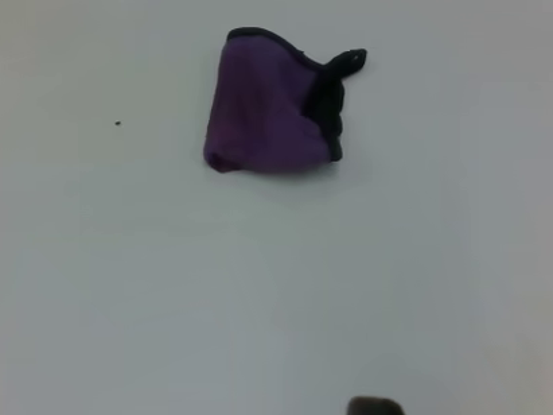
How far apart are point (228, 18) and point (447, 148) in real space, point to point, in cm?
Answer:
20.8cm
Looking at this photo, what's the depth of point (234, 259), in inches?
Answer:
21.5in
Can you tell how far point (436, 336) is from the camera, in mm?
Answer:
521mm
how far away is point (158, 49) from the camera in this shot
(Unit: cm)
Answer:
65.0cm
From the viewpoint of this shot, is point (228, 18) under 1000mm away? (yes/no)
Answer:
Yes
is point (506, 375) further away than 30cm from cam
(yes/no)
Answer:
Yes
